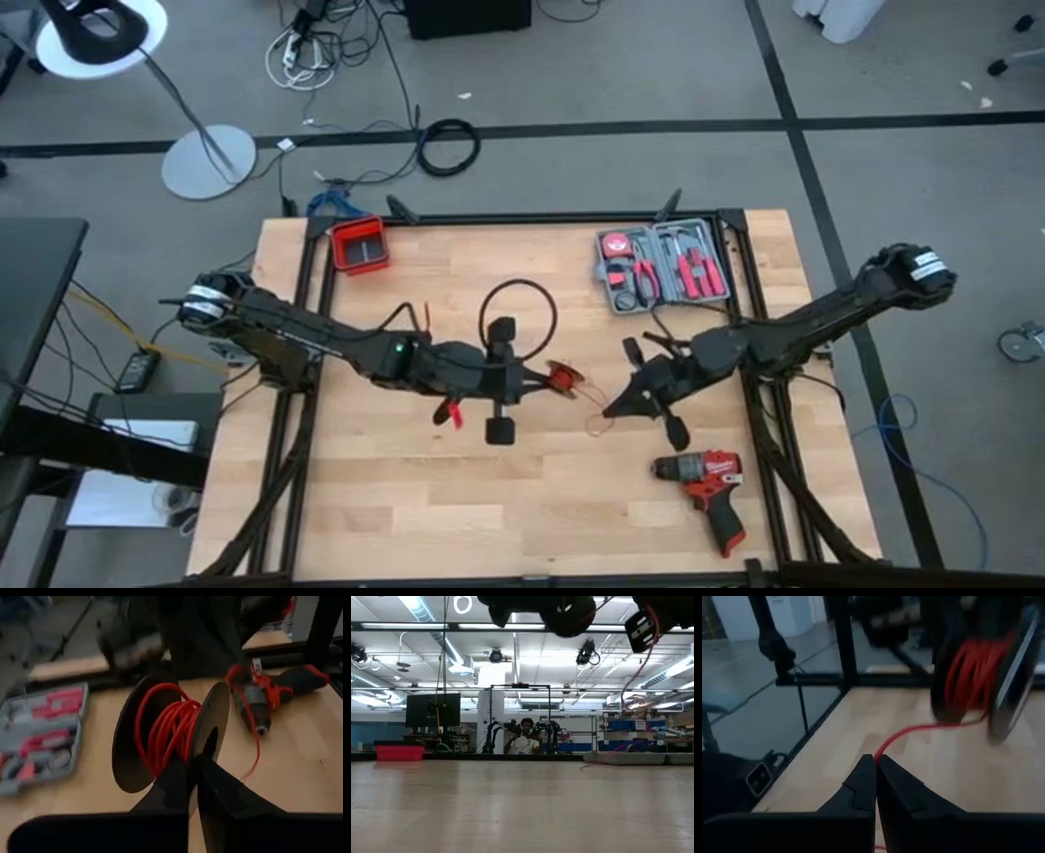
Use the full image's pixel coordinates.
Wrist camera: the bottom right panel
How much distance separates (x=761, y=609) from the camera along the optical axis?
63.6cm

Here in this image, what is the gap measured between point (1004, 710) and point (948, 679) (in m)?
0.032

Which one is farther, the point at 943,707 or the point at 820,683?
the point at 820,683

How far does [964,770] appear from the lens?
38.3 centimetres

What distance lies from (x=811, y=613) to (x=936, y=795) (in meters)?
5.783

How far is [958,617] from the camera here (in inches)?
7.03

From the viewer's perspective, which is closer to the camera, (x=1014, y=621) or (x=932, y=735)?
(x=1014, y=621)

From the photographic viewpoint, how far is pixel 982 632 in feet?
0.549

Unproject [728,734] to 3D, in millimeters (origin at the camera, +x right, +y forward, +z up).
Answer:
(-1290, 1959, -86)

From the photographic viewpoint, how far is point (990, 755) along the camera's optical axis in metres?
0.408

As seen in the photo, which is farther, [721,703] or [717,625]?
[717,625]

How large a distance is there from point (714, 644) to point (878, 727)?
6284 mm

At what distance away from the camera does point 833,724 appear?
536 millimetres

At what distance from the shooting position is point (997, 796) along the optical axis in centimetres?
33.6

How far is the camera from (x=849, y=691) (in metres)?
0.686

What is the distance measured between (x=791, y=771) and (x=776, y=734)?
1.625m

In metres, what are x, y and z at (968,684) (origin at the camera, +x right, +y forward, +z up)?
(0.051, 0.131, 0.022)
